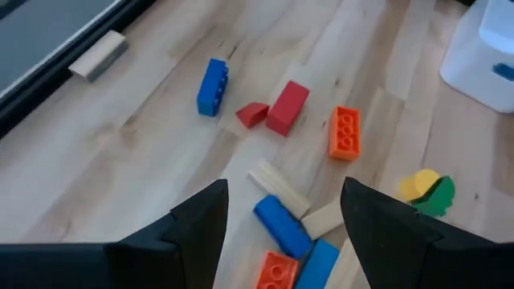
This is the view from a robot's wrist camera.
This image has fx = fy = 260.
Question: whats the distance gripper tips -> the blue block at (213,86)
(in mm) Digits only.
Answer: 228

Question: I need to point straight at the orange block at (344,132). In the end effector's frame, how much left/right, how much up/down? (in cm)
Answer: right by 9.7, down by 4.0

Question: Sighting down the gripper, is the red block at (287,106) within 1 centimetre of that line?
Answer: no

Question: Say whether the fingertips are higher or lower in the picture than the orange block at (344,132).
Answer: lower

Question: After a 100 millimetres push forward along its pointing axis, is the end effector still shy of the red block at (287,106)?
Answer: yes

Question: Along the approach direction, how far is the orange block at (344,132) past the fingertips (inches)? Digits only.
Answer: 8.7

